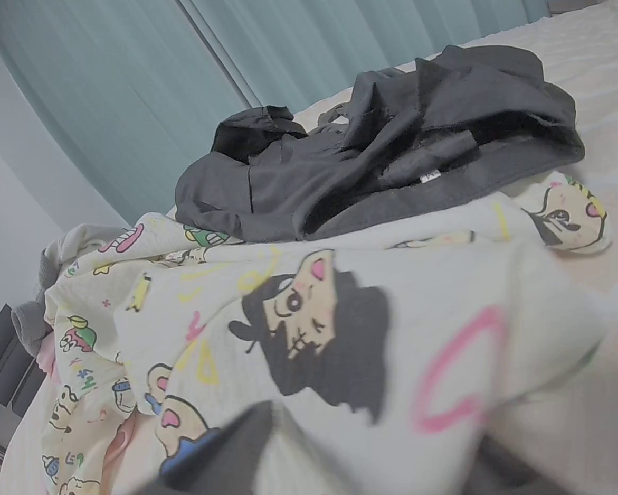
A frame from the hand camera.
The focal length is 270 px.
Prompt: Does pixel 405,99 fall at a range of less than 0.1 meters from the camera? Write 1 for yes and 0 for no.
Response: 0

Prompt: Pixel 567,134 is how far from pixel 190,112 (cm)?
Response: 158 centimeters

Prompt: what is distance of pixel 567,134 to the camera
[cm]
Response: 9 centimeters

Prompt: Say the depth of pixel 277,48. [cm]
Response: 103 centimeters

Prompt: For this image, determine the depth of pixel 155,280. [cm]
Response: 16 centimeters

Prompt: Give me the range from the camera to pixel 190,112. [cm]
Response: 132 centimeters

